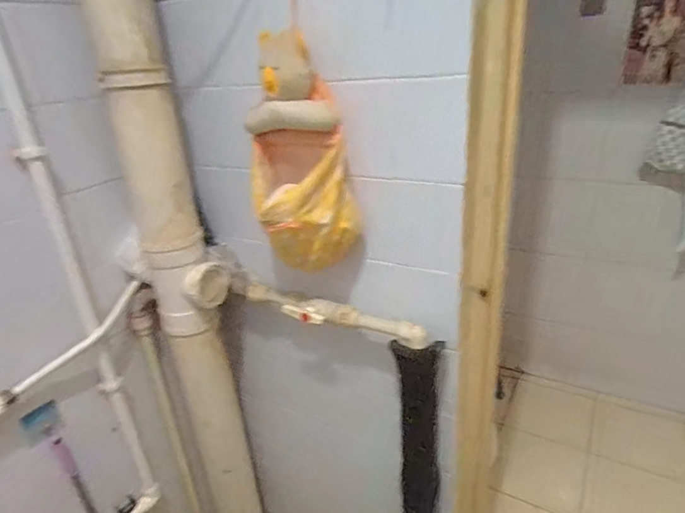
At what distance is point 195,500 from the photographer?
1.199 metres

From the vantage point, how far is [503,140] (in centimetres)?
68.0

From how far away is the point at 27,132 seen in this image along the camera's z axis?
742 millimetres

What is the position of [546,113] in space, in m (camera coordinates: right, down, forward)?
(0.756, -0.530, 1.681)

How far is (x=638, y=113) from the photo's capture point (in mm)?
1486

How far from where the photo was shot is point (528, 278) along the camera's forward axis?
1.928 meters

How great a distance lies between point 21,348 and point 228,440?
1.873ft

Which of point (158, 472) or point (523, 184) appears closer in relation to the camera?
point (158, 472)

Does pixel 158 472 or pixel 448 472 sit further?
pixel 158 472

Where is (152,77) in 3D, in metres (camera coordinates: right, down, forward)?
(-0.330, -0.311, 0.789)

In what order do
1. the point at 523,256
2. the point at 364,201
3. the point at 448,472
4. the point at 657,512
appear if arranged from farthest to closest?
1. the point at 523,256
2. the point at 657,512
3. the point at 448,472
4. the point at 364,201

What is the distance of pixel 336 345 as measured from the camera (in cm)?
100.9

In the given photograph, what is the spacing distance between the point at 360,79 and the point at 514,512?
1480 millimetres

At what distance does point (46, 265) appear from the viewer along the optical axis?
813 millimetres

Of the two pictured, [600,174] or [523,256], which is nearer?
[600,174]

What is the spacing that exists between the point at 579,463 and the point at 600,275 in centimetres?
69.5

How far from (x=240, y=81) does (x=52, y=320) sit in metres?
0.568

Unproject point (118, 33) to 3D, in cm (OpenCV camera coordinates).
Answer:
(-36.0, -35.8, 72.7)

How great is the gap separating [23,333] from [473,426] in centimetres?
87.5

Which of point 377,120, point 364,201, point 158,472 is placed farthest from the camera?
point 158,472

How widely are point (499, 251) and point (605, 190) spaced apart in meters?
1.140

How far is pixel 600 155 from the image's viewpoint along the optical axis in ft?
5.266

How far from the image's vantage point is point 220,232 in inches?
37.85
